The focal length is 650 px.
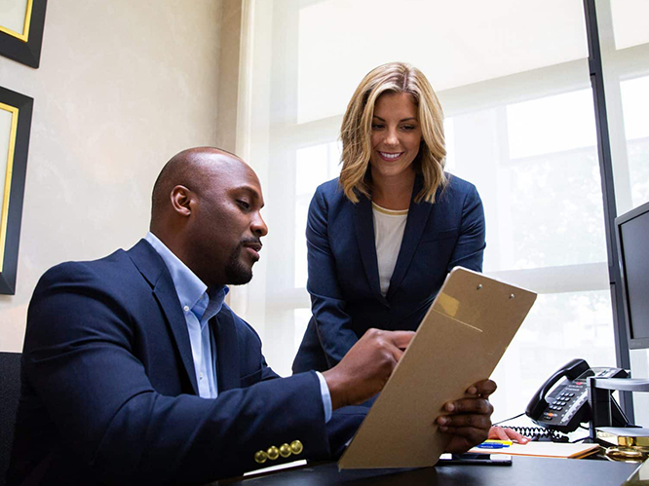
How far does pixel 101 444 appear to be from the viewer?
2.27 ft

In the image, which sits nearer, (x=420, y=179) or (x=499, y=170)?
(x=420, y=179)

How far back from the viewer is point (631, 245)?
1.85 m

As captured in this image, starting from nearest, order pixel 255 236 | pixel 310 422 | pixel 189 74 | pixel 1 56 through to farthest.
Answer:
pixel 310 422, pixel 255 236, pixel 1 56, pixel 189 74

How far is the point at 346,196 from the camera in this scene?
5.71ft

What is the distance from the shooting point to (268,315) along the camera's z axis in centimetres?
331

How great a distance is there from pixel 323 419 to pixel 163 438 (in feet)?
0.58

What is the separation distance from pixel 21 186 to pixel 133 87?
0.86m

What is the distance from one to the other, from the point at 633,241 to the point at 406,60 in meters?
1.65

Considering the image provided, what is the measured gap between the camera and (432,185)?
1.68 meters

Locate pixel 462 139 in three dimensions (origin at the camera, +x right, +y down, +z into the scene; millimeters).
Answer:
(619, -464, 2949)

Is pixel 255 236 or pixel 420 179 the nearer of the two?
pixel 255 236

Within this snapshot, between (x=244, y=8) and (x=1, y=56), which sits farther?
(x=244, y=8)

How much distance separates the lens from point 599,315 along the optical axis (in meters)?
2.56

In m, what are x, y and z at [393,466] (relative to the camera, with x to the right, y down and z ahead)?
(0.09, 0.30, 0.87)

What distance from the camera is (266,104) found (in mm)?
3550

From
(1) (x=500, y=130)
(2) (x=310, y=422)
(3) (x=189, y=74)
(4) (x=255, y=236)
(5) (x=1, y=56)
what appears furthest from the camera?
(3) (x=189, y=74)

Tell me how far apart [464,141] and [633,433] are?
188 cm

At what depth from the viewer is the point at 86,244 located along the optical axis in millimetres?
2690

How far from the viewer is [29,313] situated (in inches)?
35.5

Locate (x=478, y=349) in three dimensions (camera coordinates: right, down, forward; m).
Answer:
(0.20, 0.14, 0.86)

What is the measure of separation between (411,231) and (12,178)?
1.55 meters

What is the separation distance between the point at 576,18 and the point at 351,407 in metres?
2.28
